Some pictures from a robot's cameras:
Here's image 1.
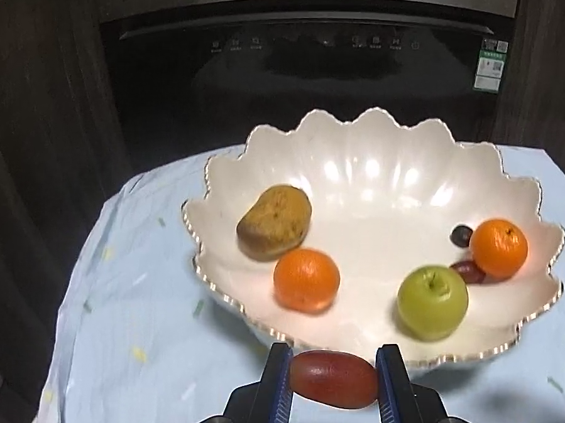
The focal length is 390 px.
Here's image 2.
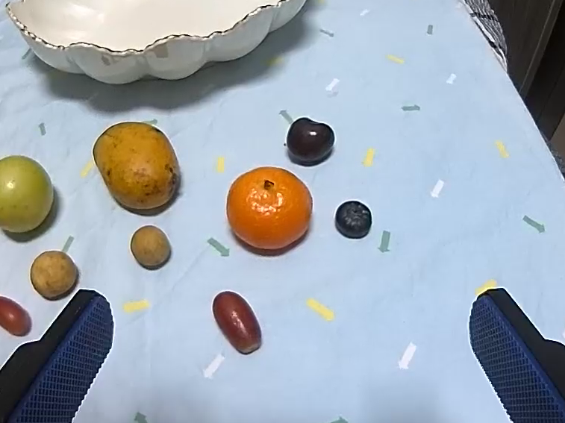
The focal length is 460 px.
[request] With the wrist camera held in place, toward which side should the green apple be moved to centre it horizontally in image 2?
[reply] right
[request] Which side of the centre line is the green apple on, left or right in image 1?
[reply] right
